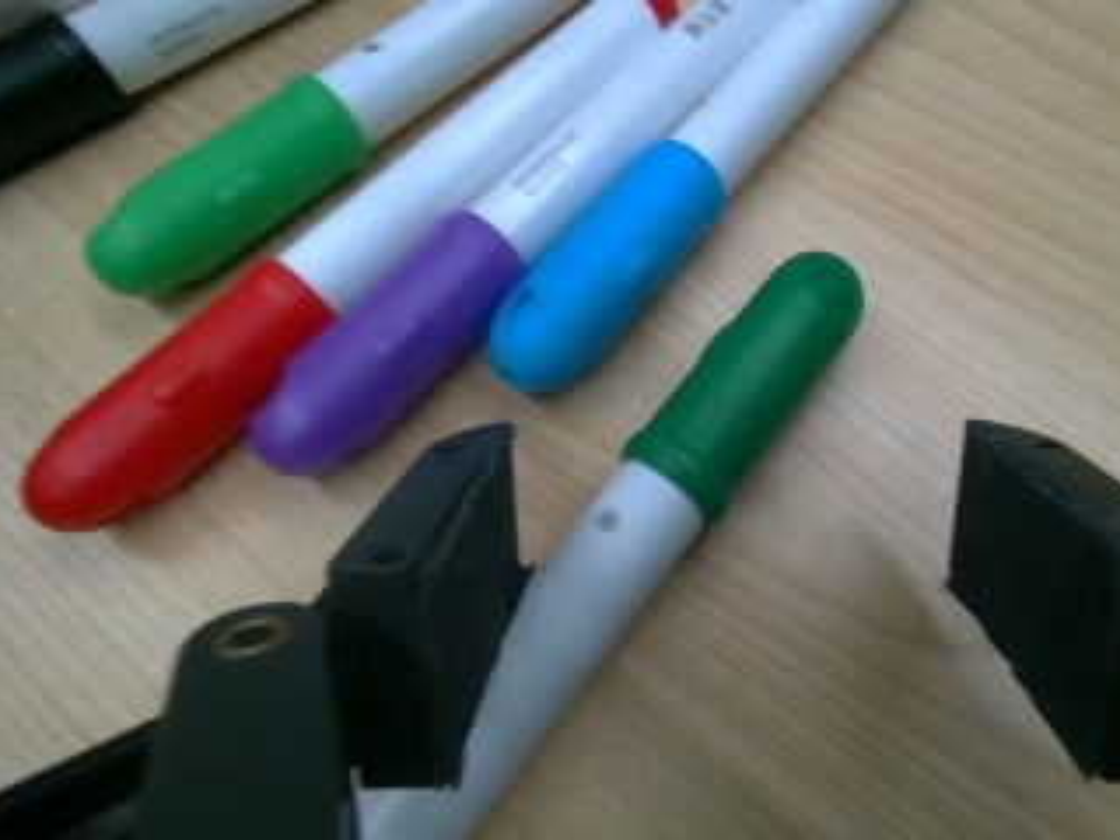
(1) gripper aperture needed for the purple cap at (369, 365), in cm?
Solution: It's about 1.6 centimetres across.
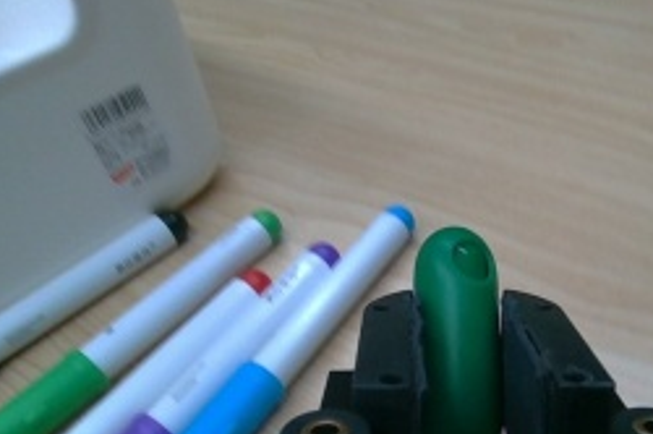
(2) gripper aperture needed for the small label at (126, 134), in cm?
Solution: It's about 2.4 centimetres across.
